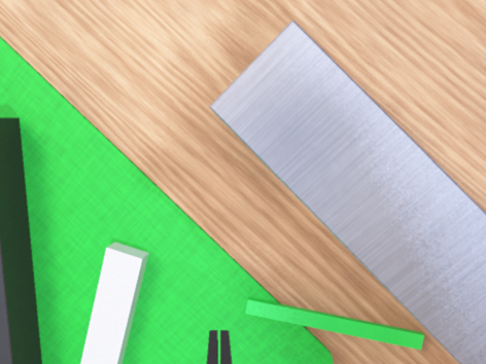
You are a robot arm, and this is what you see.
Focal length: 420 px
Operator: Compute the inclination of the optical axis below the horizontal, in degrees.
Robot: 80 degrees
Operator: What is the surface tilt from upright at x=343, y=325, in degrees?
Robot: 89 degrees
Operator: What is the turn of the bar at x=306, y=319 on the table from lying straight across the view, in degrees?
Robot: 8 degrees
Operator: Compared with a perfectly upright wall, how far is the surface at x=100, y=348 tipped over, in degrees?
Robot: 90 degrees
